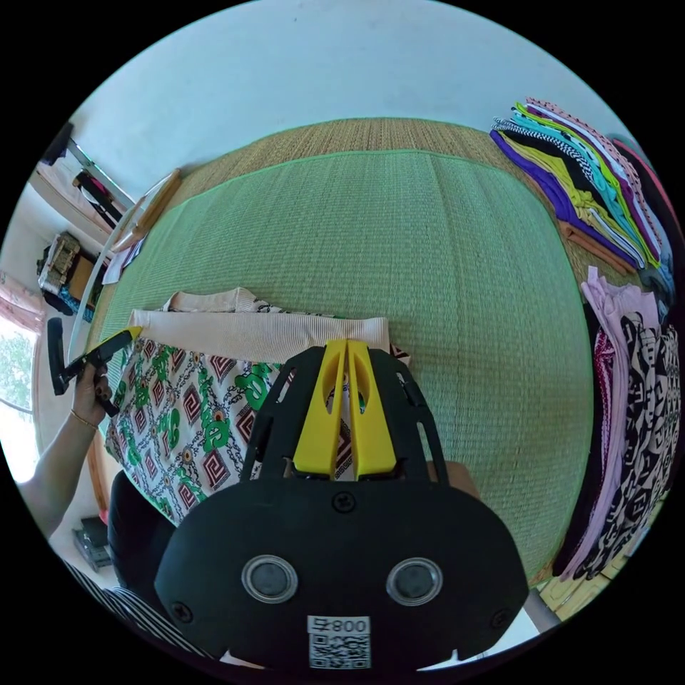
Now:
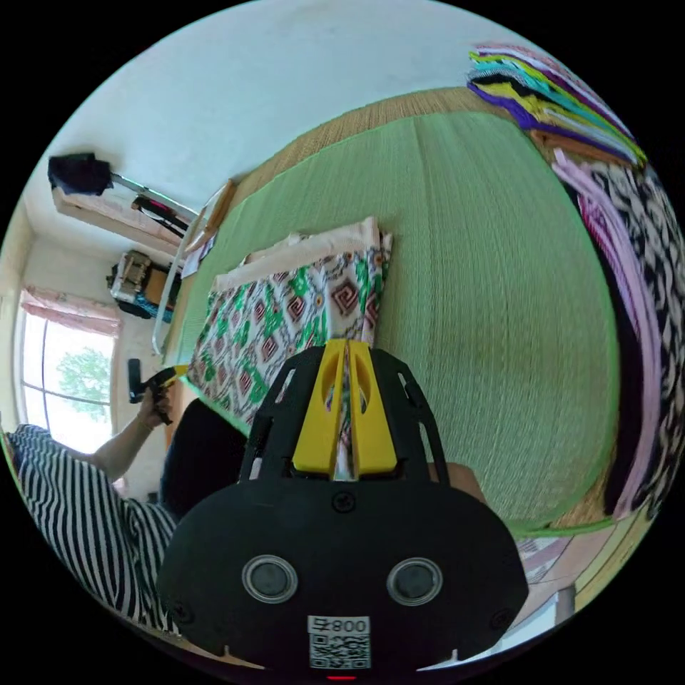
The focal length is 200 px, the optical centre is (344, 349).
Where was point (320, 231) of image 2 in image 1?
[289, 304]
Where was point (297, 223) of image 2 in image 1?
[252, 272]
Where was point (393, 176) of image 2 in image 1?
[417, 245]
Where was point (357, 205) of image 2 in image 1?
[358, 280]
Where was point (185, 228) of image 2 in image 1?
[118, 219]
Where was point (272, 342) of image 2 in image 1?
[220, 464]
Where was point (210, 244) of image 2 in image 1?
[136, 249]
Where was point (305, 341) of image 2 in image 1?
hidden
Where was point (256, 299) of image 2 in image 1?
[185, 381]
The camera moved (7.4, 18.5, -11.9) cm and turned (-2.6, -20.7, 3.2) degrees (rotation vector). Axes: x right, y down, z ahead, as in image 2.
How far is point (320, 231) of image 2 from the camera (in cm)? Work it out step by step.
Match in image 1: (289, 304)
Lens distortion: too large to triangulate
Depth ~ 39.6 cm
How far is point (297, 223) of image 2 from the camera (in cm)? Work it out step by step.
Match in image 1: (252, 272)
Lens distortion: too large to triangulate
Depth ~ 44.9 cm
